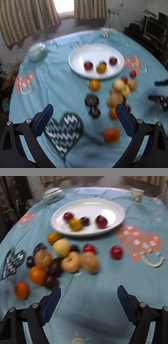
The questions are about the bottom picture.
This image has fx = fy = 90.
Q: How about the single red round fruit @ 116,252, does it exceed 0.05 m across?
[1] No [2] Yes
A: [1] No
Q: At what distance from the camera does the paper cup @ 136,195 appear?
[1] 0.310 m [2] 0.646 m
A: [1] 0.310 m
